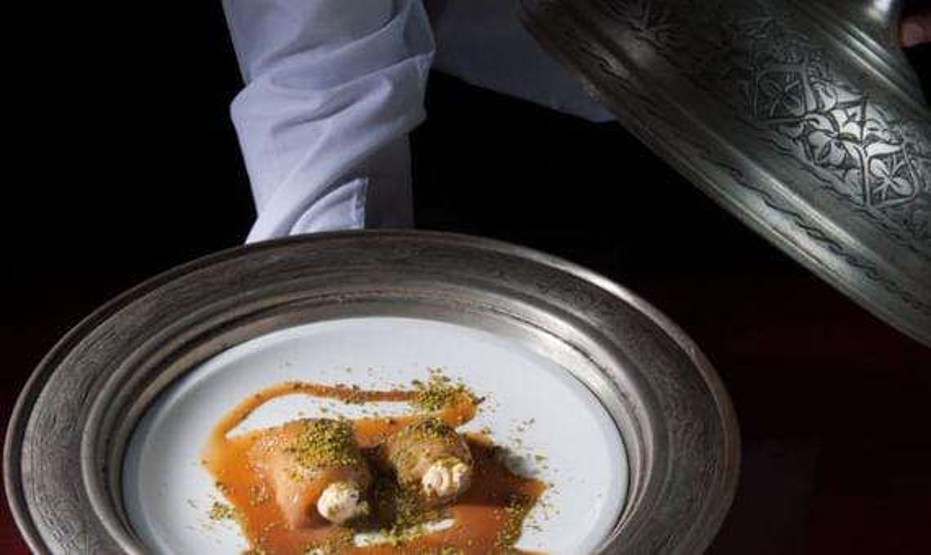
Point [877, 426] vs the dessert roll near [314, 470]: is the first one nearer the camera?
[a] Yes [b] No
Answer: b
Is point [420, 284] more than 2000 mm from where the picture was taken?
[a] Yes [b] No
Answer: b
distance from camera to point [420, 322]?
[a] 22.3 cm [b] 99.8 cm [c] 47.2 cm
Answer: b
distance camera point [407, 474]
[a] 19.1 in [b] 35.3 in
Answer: b
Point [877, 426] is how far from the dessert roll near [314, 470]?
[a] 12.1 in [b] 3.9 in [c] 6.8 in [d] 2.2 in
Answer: a
